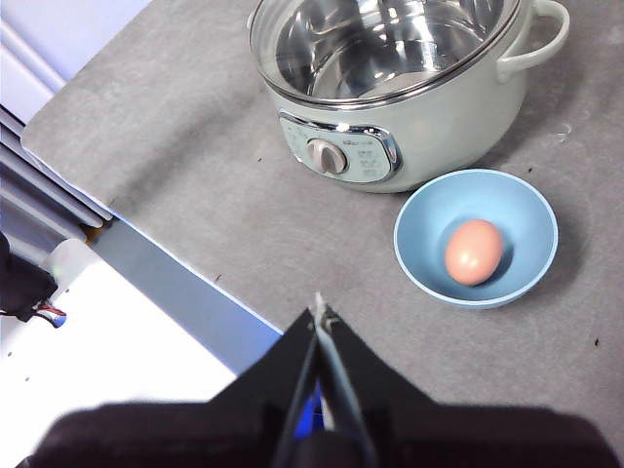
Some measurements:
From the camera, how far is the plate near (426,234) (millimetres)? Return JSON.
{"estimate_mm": 385}
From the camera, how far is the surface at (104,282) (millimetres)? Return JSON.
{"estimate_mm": 525}
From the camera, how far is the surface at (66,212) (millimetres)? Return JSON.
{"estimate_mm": 1538}
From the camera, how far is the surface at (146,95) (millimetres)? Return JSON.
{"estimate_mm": 674}
